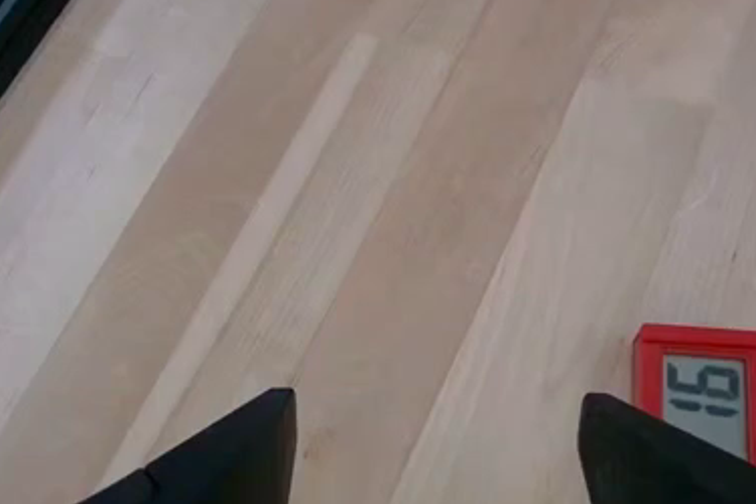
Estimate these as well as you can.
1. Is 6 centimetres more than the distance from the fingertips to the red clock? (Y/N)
N
